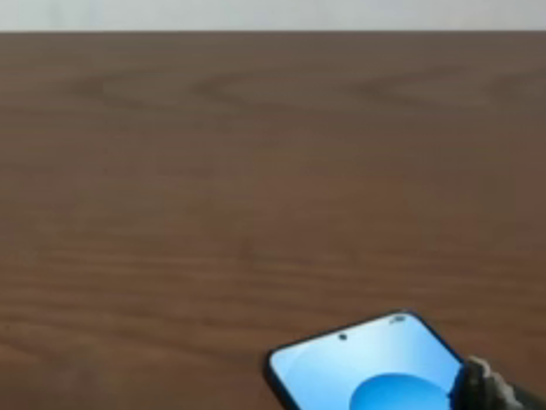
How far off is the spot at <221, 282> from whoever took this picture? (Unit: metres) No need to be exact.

Maybe 0.36 m.

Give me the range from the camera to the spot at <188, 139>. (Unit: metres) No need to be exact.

Estimated at 0.47 m.

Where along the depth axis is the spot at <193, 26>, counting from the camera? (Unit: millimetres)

I'd say 603 mm.

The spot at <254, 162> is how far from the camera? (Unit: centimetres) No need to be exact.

Approximately 45 cm.

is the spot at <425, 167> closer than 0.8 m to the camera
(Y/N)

Y

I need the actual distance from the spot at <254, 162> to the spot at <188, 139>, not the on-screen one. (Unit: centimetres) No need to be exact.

About 5 cm.

